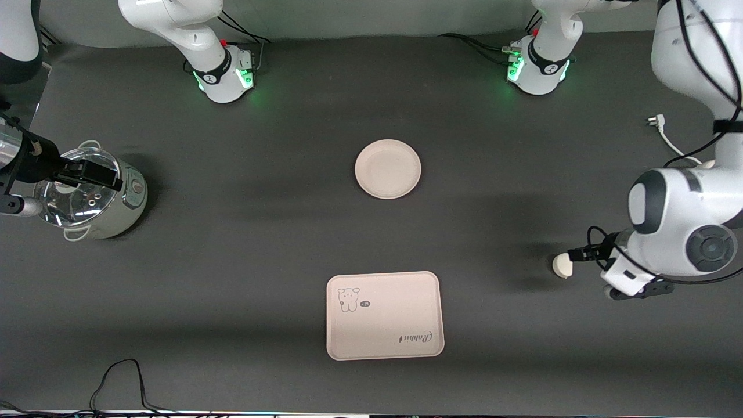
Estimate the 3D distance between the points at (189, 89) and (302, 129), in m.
0.432
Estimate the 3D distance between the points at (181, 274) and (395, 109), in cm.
80.7
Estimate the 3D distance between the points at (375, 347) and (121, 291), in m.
0.726
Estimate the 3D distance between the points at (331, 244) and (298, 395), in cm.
39.6
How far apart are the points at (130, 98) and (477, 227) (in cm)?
122.0
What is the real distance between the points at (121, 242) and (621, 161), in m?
1.502
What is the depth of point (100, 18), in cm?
128.5
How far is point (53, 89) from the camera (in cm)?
132.6
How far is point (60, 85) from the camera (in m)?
1.329
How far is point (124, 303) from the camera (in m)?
1.048
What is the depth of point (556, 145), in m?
1.158
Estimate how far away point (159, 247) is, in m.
1.102
